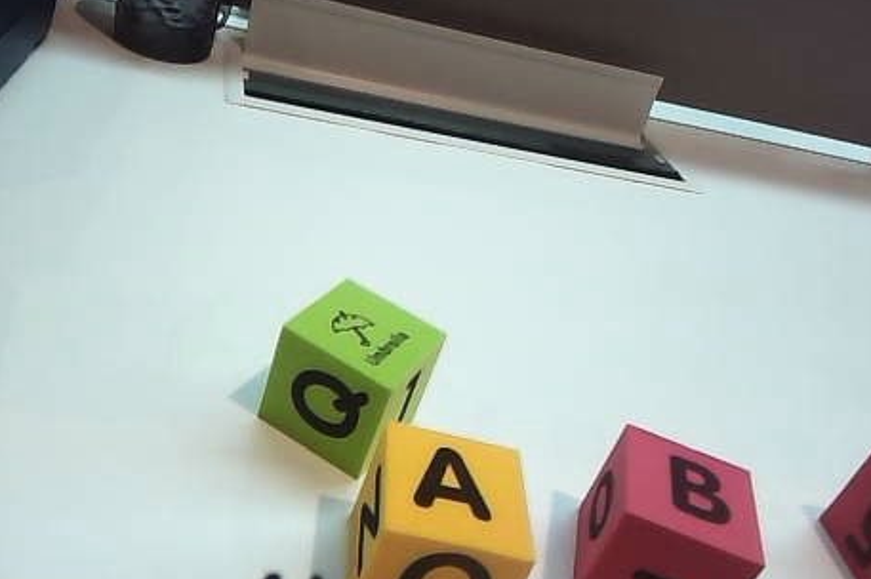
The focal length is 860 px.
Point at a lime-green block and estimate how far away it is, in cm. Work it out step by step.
Pixel: (353, 360)
Edges: (307, 445), (388, 301)
Apparent span = √((388 − 307)² + (445 − 301)²) = 165 px
True span ≈ 6.9 cm
Depth = focal length × true span / apparent span = 860 × 6.9 / 165 = 36.0 cm
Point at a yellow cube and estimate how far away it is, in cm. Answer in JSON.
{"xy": [439, 528], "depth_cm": 27.4}
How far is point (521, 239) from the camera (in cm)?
56.6
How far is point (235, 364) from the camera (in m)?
0.390
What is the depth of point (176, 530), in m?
0.308
